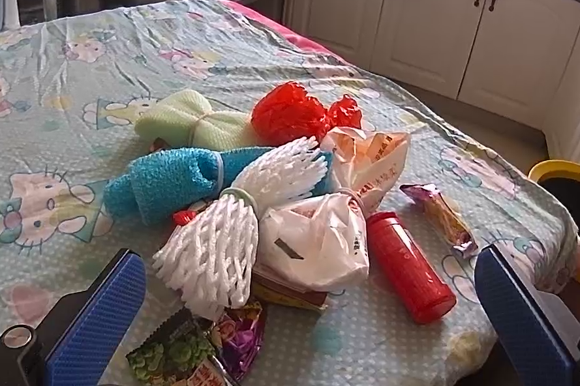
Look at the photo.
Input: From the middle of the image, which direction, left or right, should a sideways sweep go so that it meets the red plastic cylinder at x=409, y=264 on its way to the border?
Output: Right.
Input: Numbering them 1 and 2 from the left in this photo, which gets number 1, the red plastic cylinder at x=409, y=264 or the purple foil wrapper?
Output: The purple foil wrapper.
